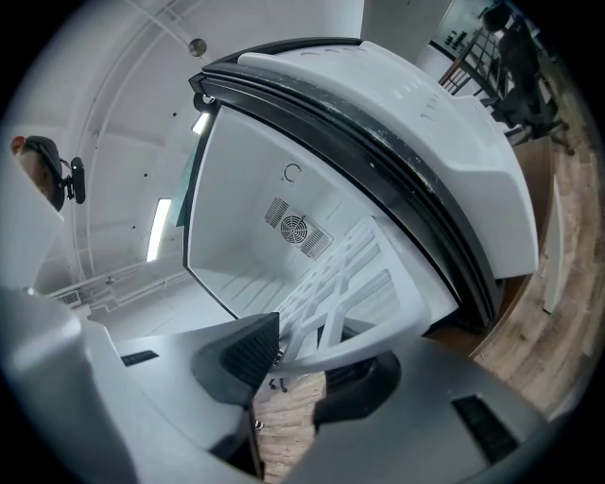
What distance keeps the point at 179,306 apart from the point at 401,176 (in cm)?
390.7

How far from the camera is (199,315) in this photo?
2.64 m

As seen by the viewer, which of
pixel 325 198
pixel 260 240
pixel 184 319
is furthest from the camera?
pixel 184 319

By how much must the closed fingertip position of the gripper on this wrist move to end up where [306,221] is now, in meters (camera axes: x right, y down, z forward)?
(0.026, -0.109, 0.270)

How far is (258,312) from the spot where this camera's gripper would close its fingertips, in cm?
29.4

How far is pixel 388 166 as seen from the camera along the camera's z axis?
7.4cm

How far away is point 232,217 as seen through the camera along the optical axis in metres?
0.35

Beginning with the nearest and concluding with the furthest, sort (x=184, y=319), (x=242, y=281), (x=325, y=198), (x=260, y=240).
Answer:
(x=325, y=198)
(x=242, y=281)
(x=260, y=240)
(x=184, y=319)

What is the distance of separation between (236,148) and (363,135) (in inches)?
8.44

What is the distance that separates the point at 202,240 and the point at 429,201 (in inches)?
15.24

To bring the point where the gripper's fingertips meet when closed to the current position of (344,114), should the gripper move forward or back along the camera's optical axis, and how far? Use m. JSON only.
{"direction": "back", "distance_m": 0.036}

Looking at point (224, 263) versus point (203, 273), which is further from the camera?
point (224, 263)

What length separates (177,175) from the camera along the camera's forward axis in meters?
2.04

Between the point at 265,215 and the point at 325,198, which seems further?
the point at 265,215

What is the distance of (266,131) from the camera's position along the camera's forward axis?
0.423 ft

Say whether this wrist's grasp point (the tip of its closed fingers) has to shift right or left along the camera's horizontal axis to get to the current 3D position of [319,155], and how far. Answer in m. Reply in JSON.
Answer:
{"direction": "right", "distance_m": 0.025}

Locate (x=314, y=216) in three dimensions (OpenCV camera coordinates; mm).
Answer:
(38, -69, 363)

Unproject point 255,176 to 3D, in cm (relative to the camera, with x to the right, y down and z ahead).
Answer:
(-10.2, -15.4, 30.6)

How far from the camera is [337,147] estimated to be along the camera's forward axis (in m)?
0.08

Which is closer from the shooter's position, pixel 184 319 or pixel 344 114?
pixel 344 114

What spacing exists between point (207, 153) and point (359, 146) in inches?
8.14

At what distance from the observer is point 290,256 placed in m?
0.44

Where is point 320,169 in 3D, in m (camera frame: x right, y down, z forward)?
(0.020, -0.071, 0.128)

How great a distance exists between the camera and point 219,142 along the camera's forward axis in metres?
0.17

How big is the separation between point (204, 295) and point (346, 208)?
155.66 inches

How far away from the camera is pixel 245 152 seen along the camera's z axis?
225 millimetres

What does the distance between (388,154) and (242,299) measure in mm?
405
